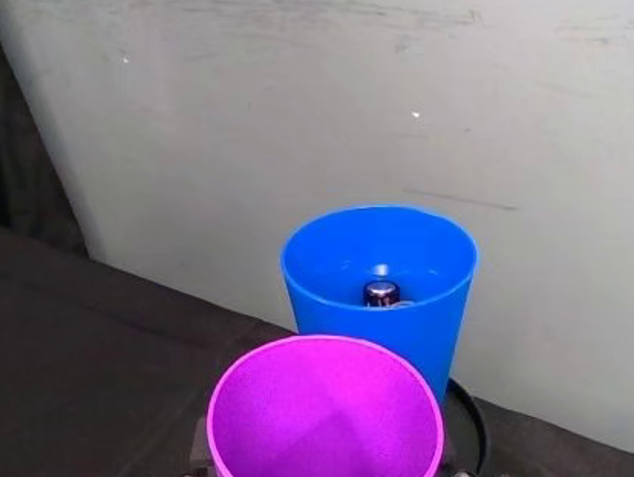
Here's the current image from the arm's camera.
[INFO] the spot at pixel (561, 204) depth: 60.3 cm
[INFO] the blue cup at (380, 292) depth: 19.0 cm
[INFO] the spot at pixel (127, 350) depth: 42.5 cm
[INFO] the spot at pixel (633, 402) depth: 69.2 cm
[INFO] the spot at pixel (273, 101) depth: 70.9 cm
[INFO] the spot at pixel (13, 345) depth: 43.7 cm
